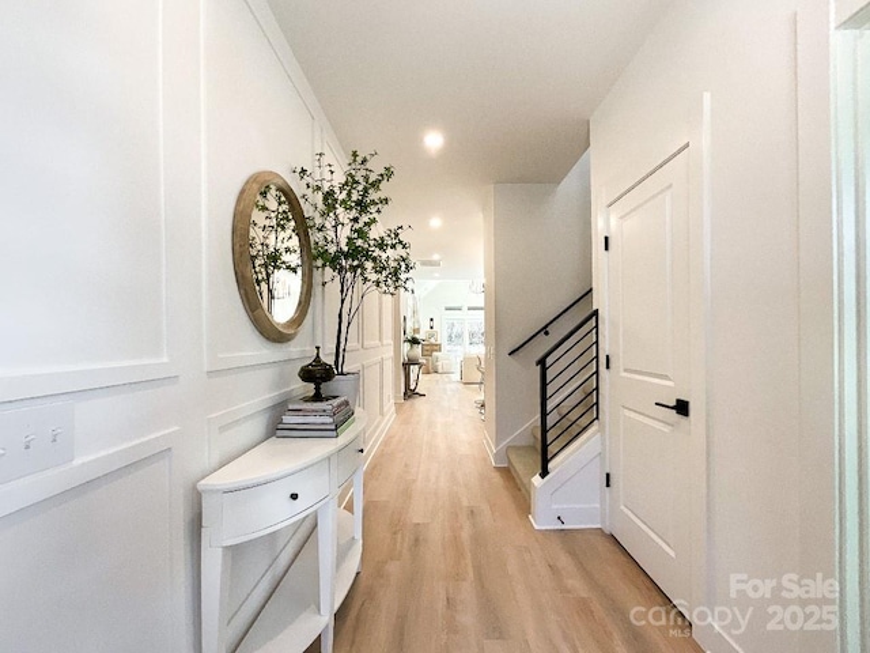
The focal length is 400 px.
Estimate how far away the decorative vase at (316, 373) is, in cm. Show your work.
Opposite edges: (318, 345), (312, 401)
Physical size ≈ 24.8 cm
Apparent size = √((318 - 312)² + (401 - 345)²) = 56 px
Depth = focal length × physical size / apparent size = 400 × 24.8 / 56 = 177.1 cm
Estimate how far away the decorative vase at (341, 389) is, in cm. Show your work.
Opposite edges: (354, 371), (355, 408)
Physical size ≈ 18.8 cm
Apparent size = √((355 - 354)² + (408 - 371)²) = 37 px
Depth = focal length × physical size / apparent size = 400 × 18.8 / 37 = 203.2 cm
